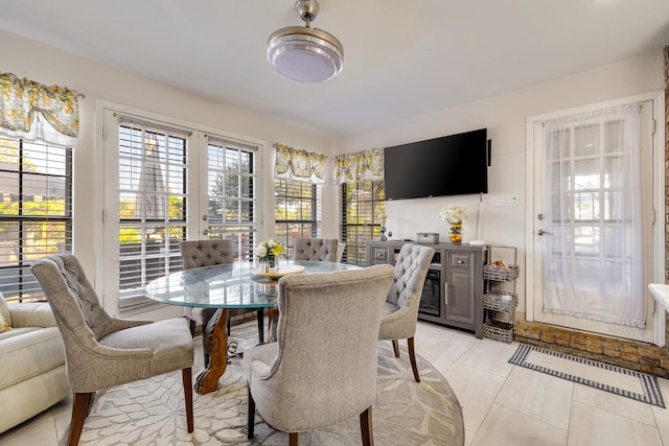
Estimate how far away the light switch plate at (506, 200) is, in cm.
316.8
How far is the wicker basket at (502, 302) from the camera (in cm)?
285.5
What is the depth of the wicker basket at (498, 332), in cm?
285.4
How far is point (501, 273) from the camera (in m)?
2.879
